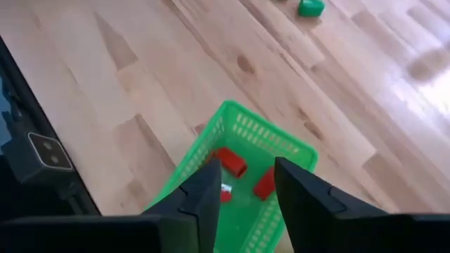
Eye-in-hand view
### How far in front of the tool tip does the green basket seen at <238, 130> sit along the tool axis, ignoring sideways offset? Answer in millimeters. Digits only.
159

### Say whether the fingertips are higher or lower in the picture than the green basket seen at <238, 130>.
lower

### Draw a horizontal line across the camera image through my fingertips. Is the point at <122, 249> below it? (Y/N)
Y

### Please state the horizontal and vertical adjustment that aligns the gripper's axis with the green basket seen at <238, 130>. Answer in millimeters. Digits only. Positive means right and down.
[-2, 45]

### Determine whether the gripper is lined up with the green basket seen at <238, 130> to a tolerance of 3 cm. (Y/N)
N

